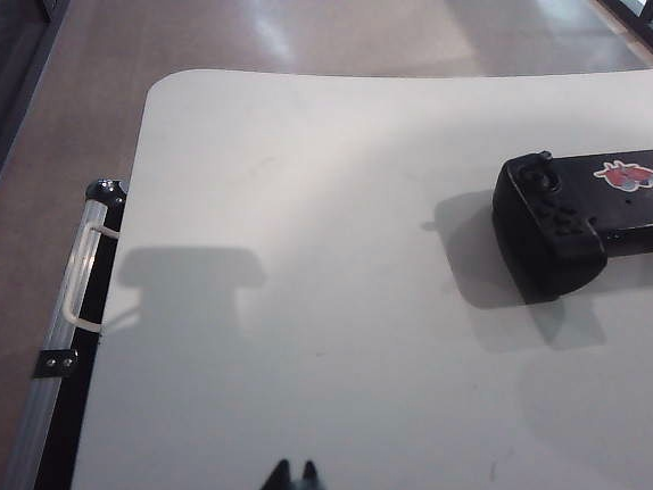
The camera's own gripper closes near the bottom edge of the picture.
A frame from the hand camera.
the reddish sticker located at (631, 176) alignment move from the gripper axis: Right by 8.7 inches; down by 1.7 inches.
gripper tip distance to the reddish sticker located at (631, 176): 15.1 inches.
